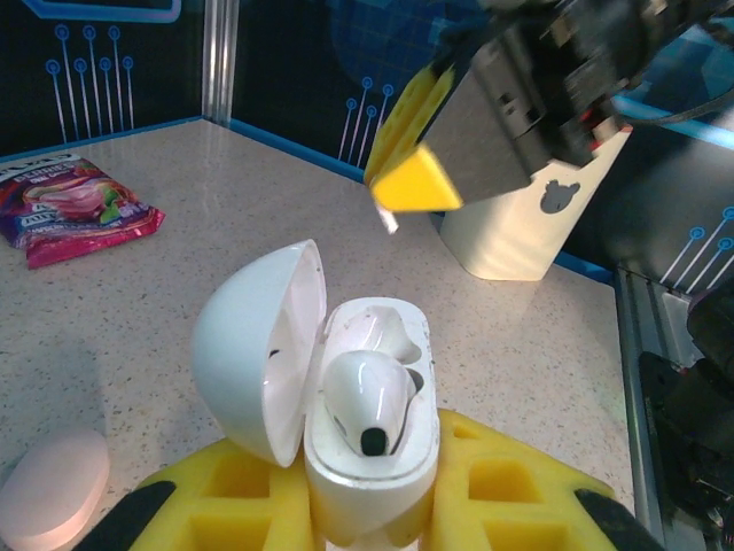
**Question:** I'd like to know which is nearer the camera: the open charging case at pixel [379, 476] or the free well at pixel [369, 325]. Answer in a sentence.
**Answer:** The open charging case is nearer the lens.

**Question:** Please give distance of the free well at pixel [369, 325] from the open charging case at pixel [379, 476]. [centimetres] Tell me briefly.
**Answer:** ~3.2 cm

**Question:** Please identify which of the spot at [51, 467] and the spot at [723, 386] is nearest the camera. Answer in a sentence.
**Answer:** That's the spot at [51, 467].

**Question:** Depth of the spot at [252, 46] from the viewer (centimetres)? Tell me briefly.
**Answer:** Roughly 75.2 cm from the viewpoint.

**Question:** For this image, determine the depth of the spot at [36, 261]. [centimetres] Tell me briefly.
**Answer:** About 37.2 cm.

